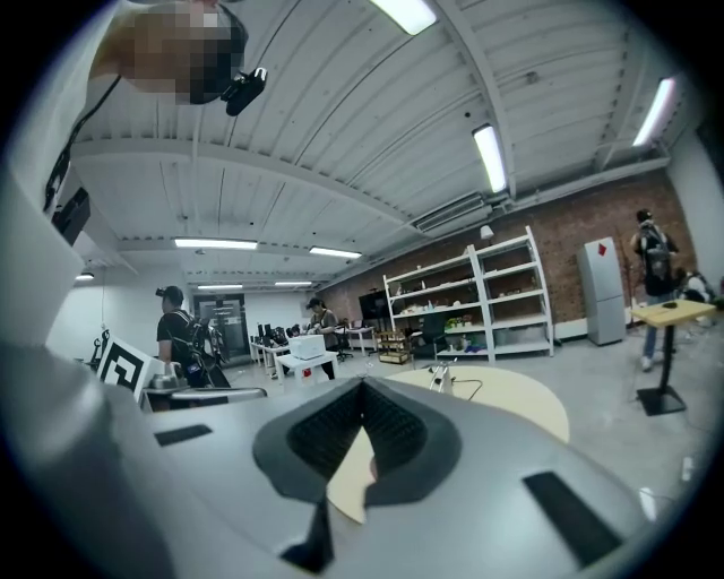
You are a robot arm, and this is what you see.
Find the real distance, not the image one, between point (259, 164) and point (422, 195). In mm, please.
2322mm
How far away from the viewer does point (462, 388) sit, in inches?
27.3in
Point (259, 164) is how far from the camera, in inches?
50.1in
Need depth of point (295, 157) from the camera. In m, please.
1.459m
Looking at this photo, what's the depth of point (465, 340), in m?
2.811m
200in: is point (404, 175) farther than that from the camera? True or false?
false
